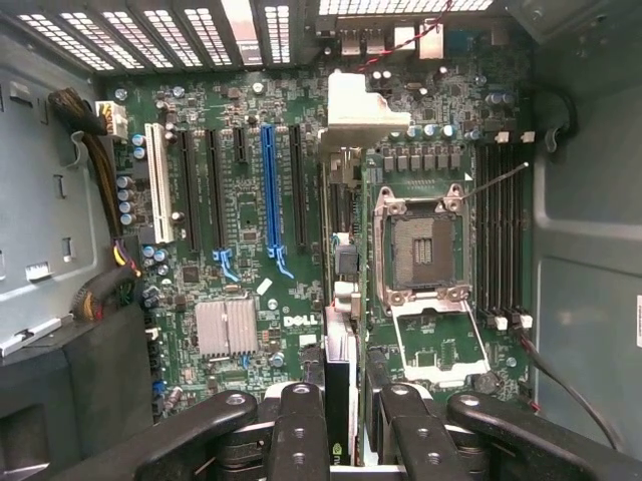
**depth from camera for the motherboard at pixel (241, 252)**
305 millimeters

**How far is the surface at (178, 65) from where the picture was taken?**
273 millimeters

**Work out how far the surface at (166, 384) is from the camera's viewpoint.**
313 millimeters

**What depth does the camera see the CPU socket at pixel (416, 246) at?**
312 millimeters

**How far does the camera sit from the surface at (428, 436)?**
85 millimeters

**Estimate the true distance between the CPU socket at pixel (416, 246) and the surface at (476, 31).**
164 millimeters

